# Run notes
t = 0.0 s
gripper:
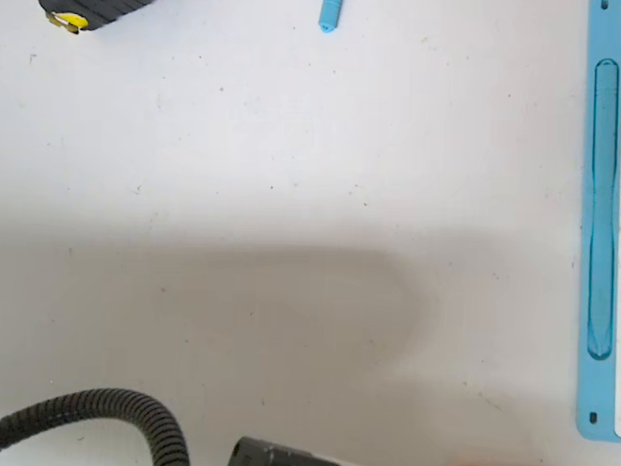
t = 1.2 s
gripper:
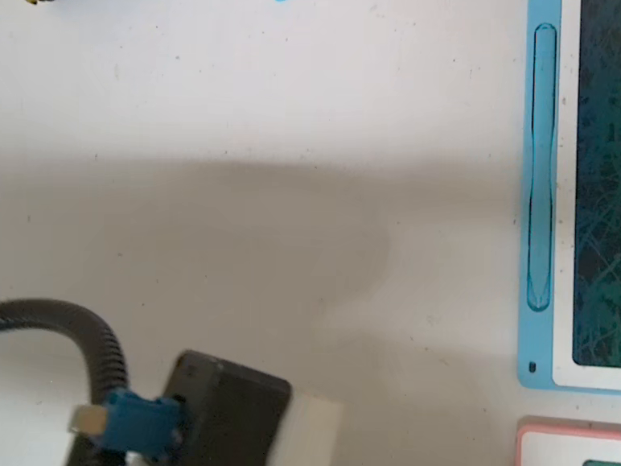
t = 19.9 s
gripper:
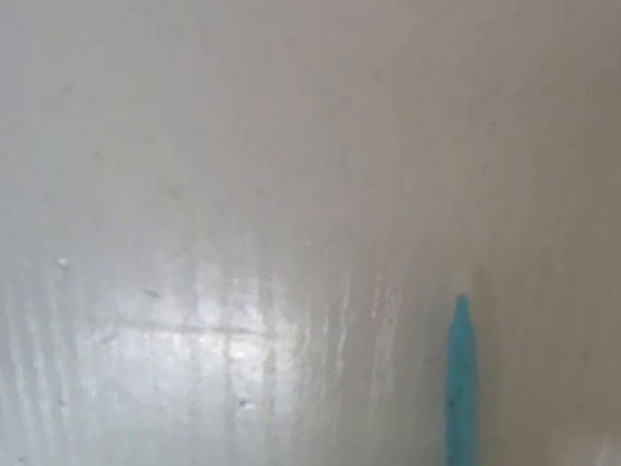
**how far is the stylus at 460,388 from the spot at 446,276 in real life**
The distance of the spot at 446,276 from the stylus at 460,388 is about 2 cm.

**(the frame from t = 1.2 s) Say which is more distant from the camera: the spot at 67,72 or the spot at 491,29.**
Between the spot at 491,29 and the spot at 67,72, the one that lies farther from the camera is the spot at 67,72.

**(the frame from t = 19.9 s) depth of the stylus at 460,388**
The stylus at 460,388 is at a depth of 9 cm.

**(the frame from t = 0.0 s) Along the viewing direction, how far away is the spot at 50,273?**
Looking through the camera, the spot at 50,273 is about 35 cm away.

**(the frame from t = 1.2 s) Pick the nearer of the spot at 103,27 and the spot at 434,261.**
Between the spot at 103,27 and the spot at 434,261, the one that comes first in depth is the spot at 434,261.

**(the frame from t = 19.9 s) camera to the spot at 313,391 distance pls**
Along the camera's viewing axis, the spot at 313,391 is 10 cm out.

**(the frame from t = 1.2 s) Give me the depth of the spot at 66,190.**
The scene depth at the spot at 66,190 is 35 cm.

